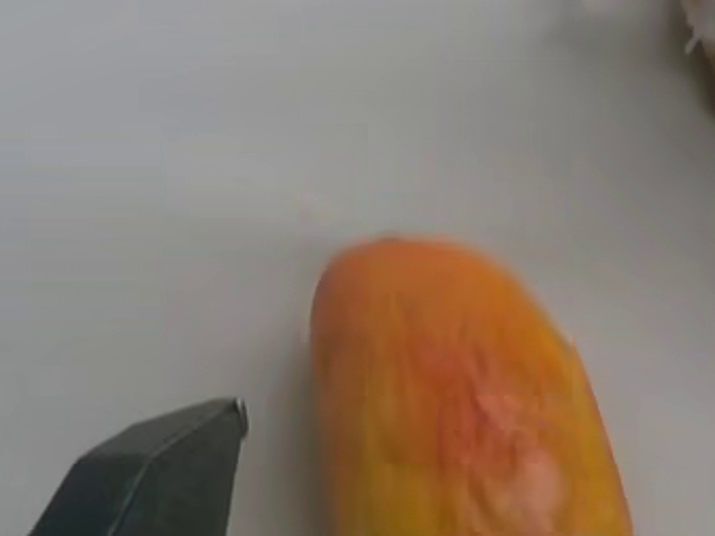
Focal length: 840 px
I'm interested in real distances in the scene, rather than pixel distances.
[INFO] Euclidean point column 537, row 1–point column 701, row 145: 7 cm
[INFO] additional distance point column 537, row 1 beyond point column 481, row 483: 14 cm
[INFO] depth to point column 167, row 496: 7 cm
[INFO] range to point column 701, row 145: 24 cm
